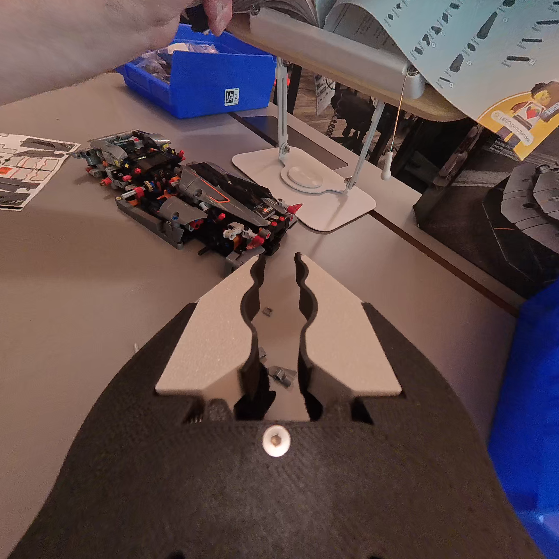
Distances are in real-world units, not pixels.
> How much distance lies between the point at [18, 400] and the point at [294, 97], point to point? Answer in a sentence.
The point at [294, 97] lies at a distance from the point at [18, 400] of about 2557mm.
> Which of the point at [371, 76] or the point at [50, 178] is the shorter distance from the camera? Answer in a sentence.
Looking at the point at [371, 76] and the point at [50, 178], what sits nearer the lens is the point at [371, 76].
> The point at [417, 122] — depth? Answer in a sentence.
From the viewpoint of this photo, the point at [417, 122] is 1011mm away.
